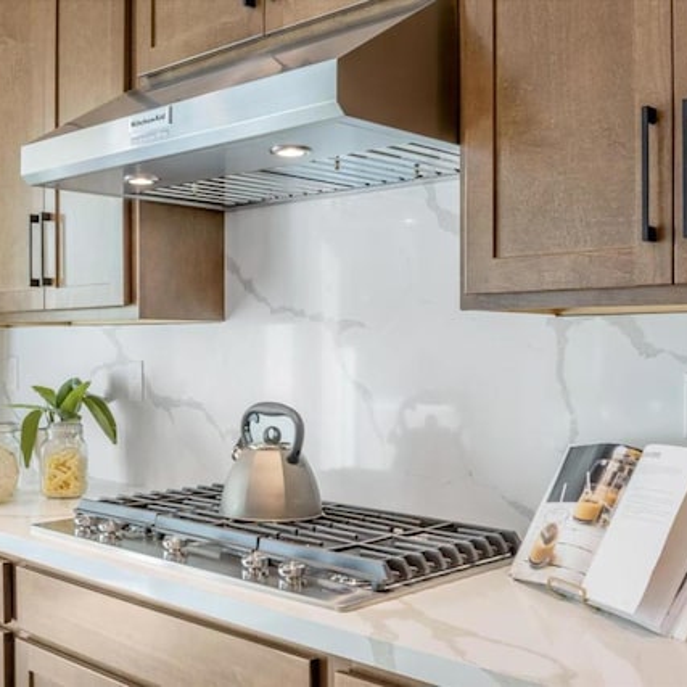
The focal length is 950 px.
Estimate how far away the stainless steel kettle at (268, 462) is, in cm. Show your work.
Opposite edges: (271, 401), (271, 521)
Physical size ≈ 22.7 cm
Size in pixels = 521 − 401 = 120 px
Distance from the camera = focal length × physical size ÷ size in pixels = 950 × 22.7 ÷ 120 = 179.7 cm
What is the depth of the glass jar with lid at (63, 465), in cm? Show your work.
Opposite edges: (63, 421), (63, 499)
Physical size ≈ 20.0 cm
Size in pixels = 499 − 421 = 78 px
Distance from the camera = focal length × physical size ÷ size in pixels = 950 × 20.0 ÷ 78 = 243.6 cm
